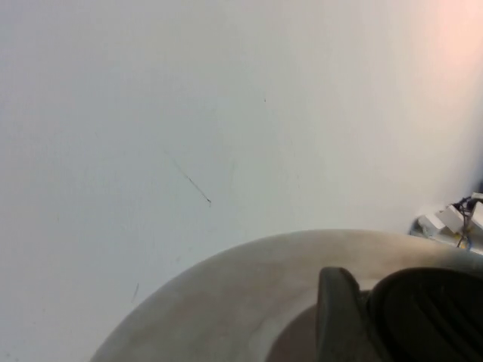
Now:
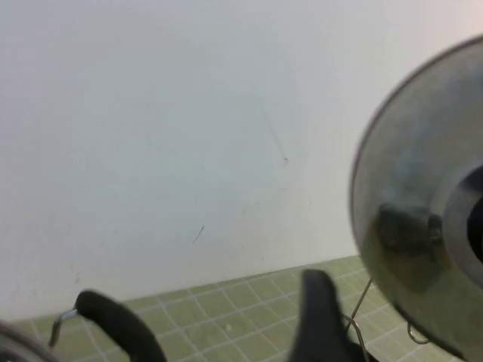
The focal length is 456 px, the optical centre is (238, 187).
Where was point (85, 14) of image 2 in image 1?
out of view
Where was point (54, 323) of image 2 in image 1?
out of view
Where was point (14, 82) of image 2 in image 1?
out of view
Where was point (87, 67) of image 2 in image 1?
out of view
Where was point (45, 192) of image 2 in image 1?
out of view
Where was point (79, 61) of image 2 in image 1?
out of view
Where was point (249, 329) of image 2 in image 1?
out of view
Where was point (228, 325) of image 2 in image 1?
out of view
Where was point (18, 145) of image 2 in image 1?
out of view
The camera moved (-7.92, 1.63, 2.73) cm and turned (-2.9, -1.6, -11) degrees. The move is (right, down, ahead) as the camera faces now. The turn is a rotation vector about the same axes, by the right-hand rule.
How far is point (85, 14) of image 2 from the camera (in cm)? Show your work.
Same point in image 1: out of view, so can't triangulate
Estimated depth ≈ 38.7 cm
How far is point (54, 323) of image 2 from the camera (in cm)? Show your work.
Same point in image 1: out of view, so can't triangulate
Estimated depth ≈ 50.2 cm
